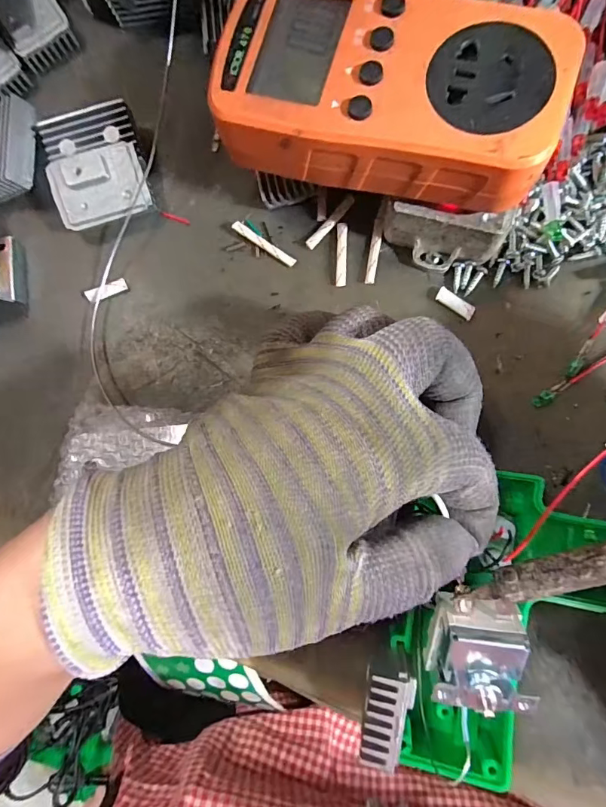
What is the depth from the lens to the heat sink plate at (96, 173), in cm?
22.2
